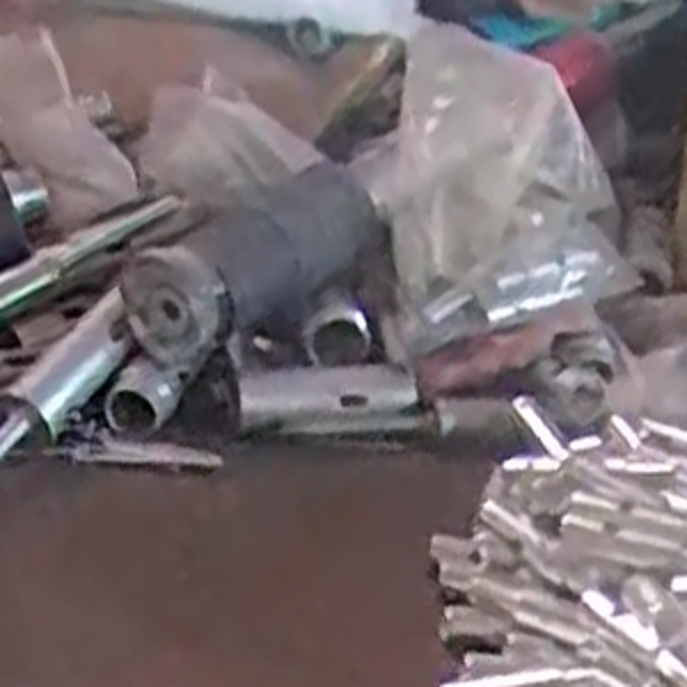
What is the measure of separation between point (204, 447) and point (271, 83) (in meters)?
0.216

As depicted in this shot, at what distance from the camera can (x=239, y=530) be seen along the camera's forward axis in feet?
1.692

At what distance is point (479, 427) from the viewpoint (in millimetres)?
577

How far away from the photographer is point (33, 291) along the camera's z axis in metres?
0.590

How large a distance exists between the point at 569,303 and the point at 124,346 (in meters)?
0.178

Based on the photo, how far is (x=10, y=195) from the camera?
0.636 meters

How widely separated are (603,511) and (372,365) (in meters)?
0.151

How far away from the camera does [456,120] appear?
2.146ft

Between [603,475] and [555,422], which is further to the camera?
[555,422]

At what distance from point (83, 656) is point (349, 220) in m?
0.227

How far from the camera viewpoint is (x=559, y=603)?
0.471 meters

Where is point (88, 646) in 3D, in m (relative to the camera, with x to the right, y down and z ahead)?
(-0.076, 0.091, 0.444)

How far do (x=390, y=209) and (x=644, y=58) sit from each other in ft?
0.707

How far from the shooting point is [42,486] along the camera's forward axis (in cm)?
52.2

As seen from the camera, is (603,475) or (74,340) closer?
(603,475)

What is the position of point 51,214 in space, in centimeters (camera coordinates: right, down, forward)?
(-12.3, -5.4, 64.4)

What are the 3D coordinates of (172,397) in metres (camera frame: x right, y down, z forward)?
(-0.064, 0.020, 0.565)

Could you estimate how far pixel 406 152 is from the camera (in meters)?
0.643

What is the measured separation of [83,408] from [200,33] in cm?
25.5

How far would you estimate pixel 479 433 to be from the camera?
575 millimetres

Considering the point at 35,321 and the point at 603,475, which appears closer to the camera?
the point at 603,475
